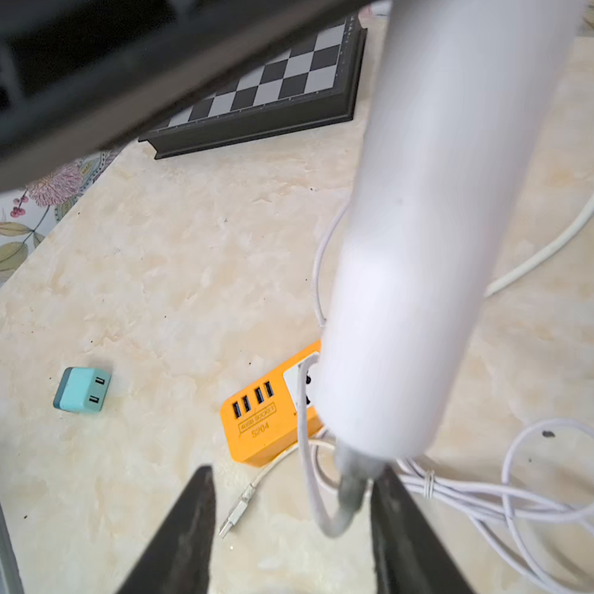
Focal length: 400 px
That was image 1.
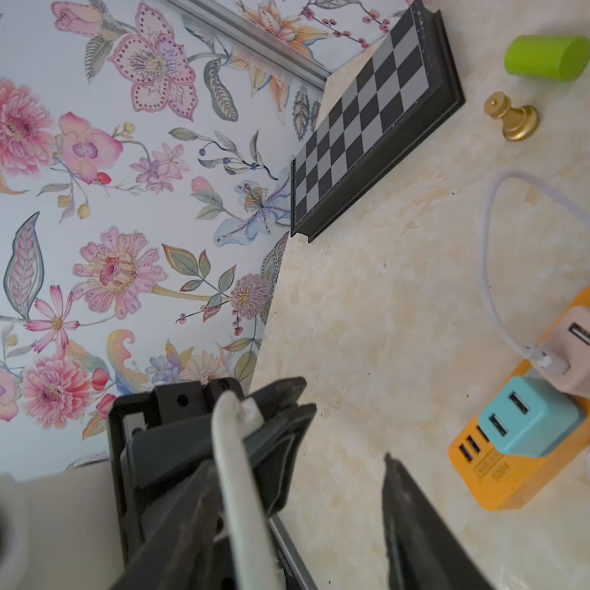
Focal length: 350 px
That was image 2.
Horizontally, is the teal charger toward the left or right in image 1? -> left
